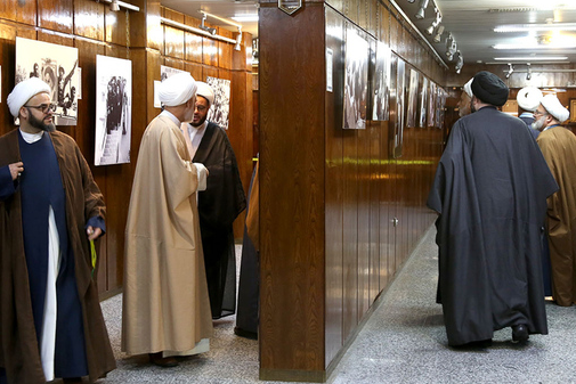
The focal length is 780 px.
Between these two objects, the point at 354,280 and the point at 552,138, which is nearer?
the point at 354,280

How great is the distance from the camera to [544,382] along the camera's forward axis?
4.54 m

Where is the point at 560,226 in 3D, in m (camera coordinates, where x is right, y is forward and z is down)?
(2.36, 6.61, 0.30)

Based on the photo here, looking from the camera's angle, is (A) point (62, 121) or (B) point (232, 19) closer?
(A) point (62, 121)

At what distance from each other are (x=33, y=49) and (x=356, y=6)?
7.48 feet

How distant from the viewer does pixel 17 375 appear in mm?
4376

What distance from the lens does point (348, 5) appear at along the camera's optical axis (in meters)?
5.17

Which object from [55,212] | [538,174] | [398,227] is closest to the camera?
[55,212]

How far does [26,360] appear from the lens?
4.32m

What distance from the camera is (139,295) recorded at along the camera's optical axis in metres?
4.89

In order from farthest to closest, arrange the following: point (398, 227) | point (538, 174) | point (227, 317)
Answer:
point (398, 227) → point (227, 317) → point (538, 174)

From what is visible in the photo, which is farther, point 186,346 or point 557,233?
point 557,233

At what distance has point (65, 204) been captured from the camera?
4.51 m

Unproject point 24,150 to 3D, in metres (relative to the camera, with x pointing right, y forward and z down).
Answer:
(-1.47, 4.47, -0.23)

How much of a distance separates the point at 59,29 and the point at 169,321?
253 centimetres

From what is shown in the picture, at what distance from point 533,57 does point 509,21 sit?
5032 mm

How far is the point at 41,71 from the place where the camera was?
570cm

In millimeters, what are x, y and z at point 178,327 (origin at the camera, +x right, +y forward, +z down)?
(-672, 4878, 837)

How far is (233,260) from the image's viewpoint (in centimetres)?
608

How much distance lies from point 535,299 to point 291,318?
5.92 feet

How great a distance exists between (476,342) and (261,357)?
5.30 ft

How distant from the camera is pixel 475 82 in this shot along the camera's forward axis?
5365 mm

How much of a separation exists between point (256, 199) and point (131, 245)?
0.92 meters
